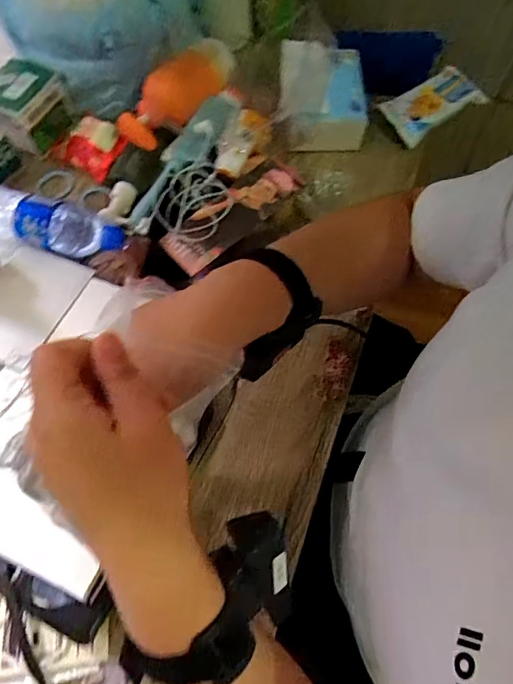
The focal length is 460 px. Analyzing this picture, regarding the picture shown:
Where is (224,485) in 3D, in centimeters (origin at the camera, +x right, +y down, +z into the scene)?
(-3.1, 14.0, 45.3)

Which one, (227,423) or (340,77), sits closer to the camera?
(227,423)

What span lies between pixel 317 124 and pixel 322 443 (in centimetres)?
40.8

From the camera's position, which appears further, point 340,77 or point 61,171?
point 61,171

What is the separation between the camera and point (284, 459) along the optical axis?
1.524 ft

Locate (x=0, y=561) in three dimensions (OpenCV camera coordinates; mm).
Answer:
(-221, 189, 400)

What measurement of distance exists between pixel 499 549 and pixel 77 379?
229mm

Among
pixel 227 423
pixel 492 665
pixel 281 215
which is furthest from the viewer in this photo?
pixel 281 215

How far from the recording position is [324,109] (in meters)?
0.595

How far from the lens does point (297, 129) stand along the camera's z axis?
605 millimetres

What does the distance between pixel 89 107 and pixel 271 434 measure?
0.540m

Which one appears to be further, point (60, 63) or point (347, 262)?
point (60, 63)

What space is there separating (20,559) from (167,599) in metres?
0.227

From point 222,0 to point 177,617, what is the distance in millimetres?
845

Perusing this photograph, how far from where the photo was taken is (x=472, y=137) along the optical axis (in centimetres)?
66.4

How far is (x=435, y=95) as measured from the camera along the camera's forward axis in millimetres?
632

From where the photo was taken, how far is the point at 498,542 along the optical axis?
235 mm

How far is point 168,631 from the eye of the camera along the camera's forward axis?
0.789 ft

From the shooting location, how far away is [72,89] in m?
0.640

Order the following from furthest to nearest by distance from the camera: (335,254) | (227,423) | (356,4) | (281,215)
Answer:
1. (356,4)
2. (281,215)
3. (227,423)
4. (335,254)

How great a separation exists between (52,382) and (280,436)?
0.285 metres

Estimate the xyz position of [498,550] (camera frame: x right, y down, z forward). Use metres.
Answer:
(0.121, 0.105, 0.233)

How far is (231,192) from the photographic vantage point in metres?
0.565
